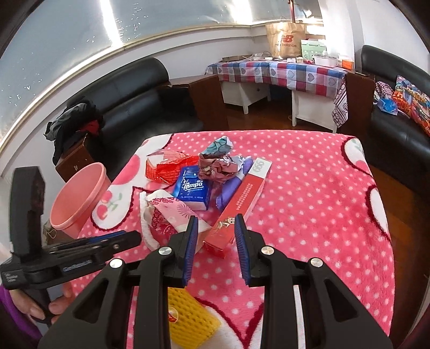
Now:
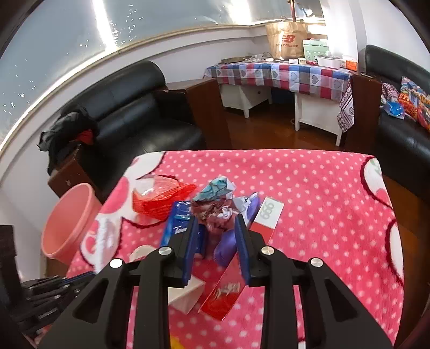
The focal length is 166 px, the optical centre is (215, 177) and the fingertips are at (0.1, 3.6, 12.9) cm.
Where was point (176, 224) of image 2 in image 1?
[184, 181]
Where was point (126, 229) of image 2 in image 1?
[137, 195]
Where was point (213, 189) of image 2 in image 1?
[216, 145]
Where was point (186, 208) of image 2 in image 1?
[193, 170]
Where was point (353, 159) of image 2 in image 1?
[335, 137]
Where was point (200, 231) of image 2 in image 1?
[204, 185]
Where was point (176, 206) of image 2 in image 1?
[183, 171]
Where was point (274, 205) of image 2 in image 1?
[264, 163]
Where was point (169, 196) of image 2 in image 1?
[179, 162]
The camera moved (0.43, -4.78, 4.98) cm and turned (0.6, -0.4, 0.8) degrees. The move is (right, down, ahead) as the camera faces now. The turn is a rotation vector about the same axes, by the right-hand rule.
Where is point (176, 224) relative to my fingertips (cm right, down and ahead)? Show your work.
Match in image 1: (184, 181)
Lens distortion: small
With the camera's turn undone = (184, 181) rotated by (-0.6, 0.4, -0.8) degrees = (185, 183)
Shift in y = 183 - 224 = -41 px
Pixels from centre = 183 - 177 = 6 px
Depth = (focal length * move down - pixels from centre * move ahead) / shift = (166 * (-4.78) - 6 * 4.98) / (-41) = (-793.48 - 29.88) / (-41) = -823.36 / (-41) = 20.1 cm
Right of the camera: about -4.9 cm
Down from the camera: about 6.0 cm
Offset = (right, down, depth) - fingertips = (-4.9, 6.0, 20.1) - (0.1, 3.6, 12.9) = (-5.0, 2.4, 7.2) cm
If I closed now, would that point be between the fingertips? no
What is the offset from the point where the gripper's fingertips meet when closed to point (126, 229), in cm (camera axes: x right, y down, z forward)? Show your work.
Match in image 1: (137, 195)
Lens distortion: too large to triangulate
Depth by eye: about 23.6 cm
Right of the camera: about -14.8 cm
Down from the camera: about 8.7 cm
Offset = (right, down, depth) - fingertips = (-14.8, 8.7, 23.6) - (0.1, 3.6, 12.9) = (-14.9, 5.1, 10.7) cm
If I closed now, would that point be between the fingertips? no
